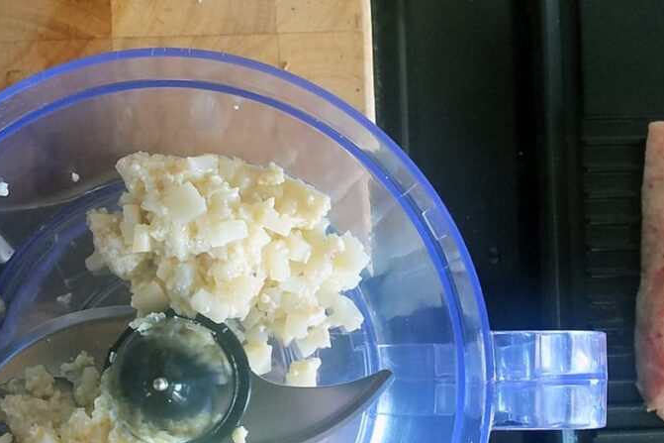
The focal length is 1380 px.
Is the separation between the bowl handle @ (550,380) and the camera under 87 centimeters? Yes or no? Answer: yes
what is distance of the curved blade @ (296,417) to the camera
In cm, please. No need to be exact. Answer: 41 centimeters or so.
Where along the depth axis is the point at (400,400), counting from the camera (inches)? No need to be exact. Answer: 17 inches.
